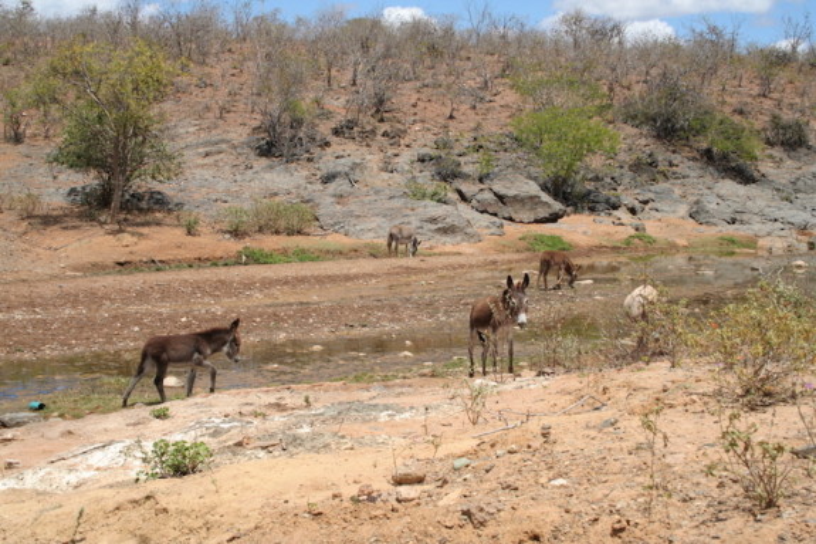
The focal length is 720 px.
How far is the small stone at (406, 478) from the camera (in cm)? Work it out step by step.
Endpoints: (391, 478), (426, 476)
Actual span ≈ 31.0 cm
Apparent span = sqrt((426 - 391)^2 + (478 - 476)^2) = 35 px
Distance = focal length * actual span / apparent span = 720 * 31.0 / 35 = 637.7 cm
